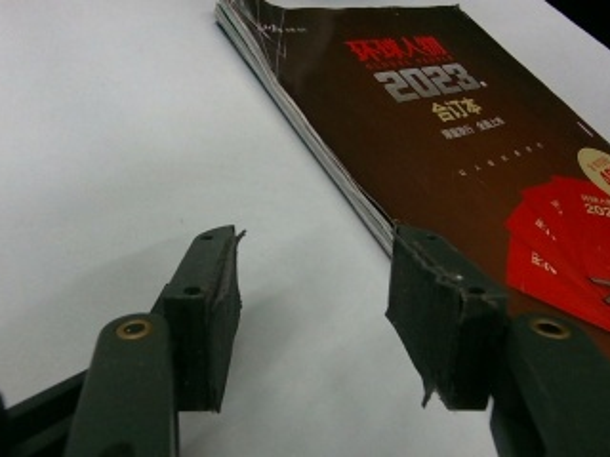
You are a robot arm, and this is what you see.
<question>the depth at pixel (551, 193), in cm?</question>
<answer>~21 cm</answer>
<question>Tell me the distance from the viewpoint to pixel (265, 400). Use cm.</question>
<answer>~11 cm</answer>
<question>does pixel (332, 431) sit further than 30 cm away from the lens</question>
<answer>nope</answer>
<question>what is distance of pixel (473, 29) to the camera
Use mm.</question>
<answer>~310 mm</answer>
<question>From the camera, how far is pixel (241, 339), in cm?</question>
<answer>~12 cm</answer>
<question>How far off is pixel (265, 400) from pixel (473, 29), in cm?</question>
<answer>~31 cm</answer>
